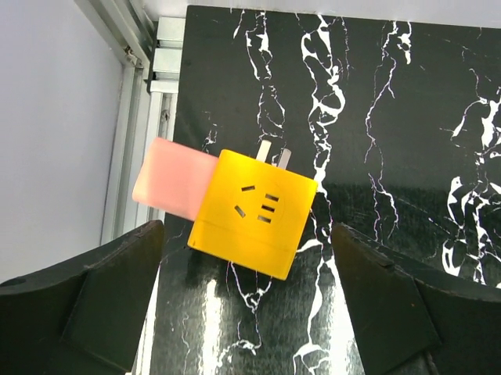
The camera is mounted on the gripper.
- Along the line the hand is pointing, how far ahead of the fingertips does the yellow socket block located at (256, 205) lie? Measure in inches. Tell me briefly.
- Around 0.9 inches forward.
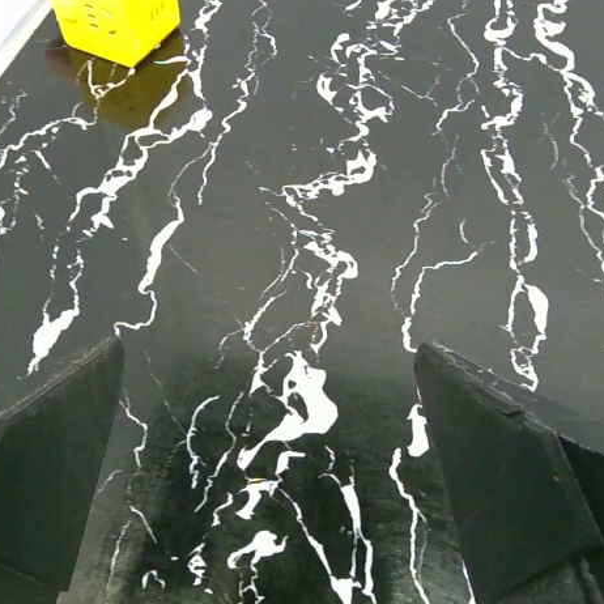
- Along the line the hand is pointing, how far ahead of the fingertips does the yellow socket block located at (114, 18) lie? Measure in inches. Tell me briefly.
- Around 10.2 inches forward.
